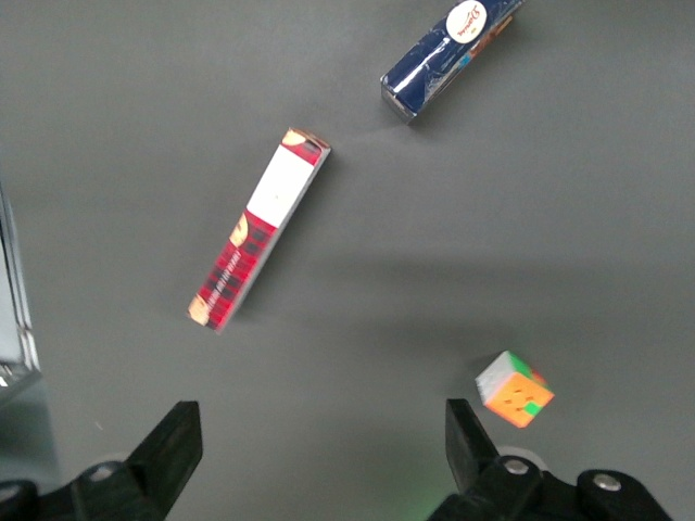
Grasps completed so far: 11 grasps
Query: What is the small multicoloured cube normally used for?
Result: Solving as a puzzle
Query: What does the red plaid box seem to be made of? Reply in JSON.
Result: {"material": "cardboard"}
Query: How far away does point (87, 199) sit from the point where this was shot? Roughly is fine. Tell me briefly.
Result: Approximately 531 mm.
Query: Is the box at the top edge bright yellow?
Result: No, it's dark blue.
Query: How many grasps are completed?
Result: So far, 11 grasps have been completed.
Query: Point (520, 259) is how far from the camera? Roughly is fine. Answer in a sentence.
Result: Point (520, 259) sits about 509 mm away.
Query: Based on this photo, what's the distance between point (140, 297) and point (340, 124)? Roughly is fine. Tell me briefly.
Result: Estimated: 349 mm.
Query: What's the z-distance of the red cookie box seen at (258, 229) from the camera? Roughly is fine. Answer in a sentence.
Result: The red cookie box seen at (258, 229) sits about 439 mm away.
